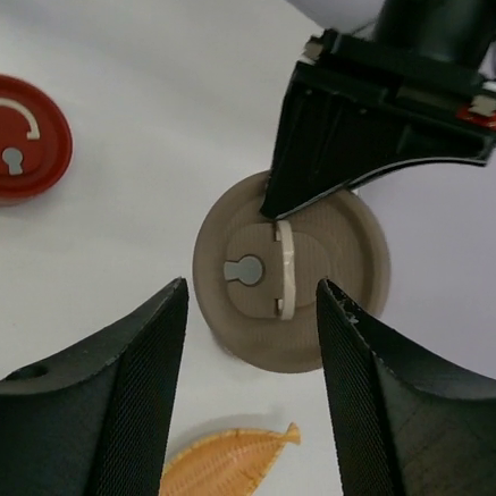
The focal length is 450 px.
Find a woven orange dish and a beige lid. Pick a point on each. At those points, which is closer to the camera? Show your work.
Woven orange dish: at (228, 462), depth ≈ 56.6 cm
Beige lid: at (258, 268), depth ≈ 25.7 cm
Compare the depths: 25.7 < 56.6
Closer: beige lid
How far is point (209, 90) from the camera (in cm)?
64.2
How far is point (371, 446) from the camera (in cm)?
7.8
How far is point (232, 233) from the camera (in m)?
0.264
